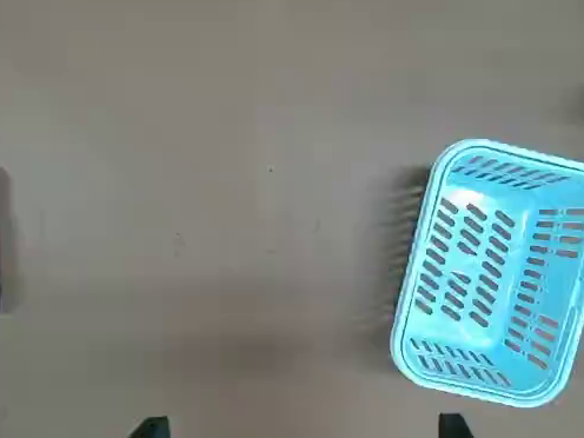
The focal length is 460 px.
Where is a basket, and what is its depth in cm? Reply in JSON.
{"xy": [475, 258], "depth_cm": 63.3}
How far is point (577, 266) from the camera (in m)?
0.51
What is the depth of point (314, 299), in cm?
63.7
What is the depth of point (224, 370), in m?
0.65
